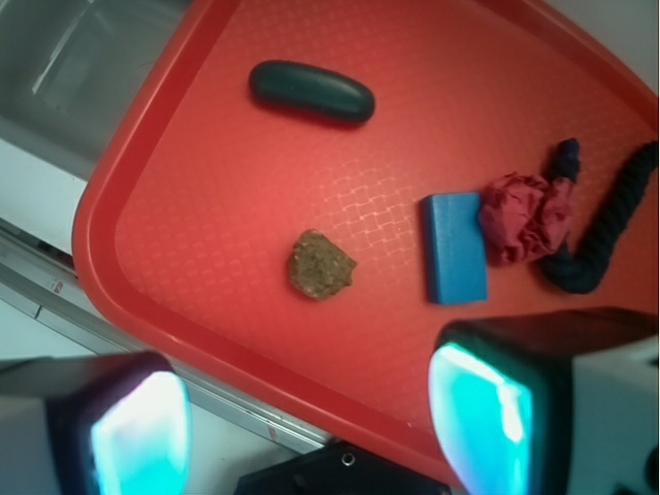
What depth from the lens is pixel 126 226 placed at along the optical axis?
18.6cm

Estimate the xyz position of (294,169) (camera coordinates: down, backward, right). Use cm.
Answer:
(-4.6, -18.8, -1.1)

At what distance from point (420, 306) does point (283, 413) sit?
0.095 metres

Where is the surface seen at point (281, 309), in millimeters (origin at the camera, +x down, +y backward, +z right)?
(31, -184, -18)

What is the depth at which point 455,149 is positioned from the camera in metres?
0.190

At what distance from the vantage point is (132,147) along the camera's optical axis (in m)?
0.179

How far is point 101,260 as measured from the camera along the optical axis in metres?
0.181

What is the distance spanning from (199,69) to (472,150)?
0.535 ft

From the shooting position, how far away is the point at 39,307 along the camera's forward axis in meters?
0.196

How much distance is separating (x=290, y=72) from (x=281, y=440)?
0.654ft

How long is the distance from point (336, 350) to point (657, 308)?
20.3 cm

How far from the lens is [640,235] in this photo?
0.619 feet

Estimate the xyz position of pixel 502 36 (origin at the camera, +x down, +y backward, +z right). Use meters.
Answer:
(-0.132, -0.195, 0.115)

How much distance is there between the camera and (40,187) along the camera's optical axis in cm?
19.9

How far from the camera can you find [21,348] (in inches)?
7.66

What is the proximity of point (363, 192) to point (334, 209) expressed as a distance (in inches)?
0.74

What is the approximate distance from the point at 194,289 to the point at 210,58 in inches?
5.21

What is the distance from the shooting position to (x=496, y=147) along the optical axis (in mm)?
191
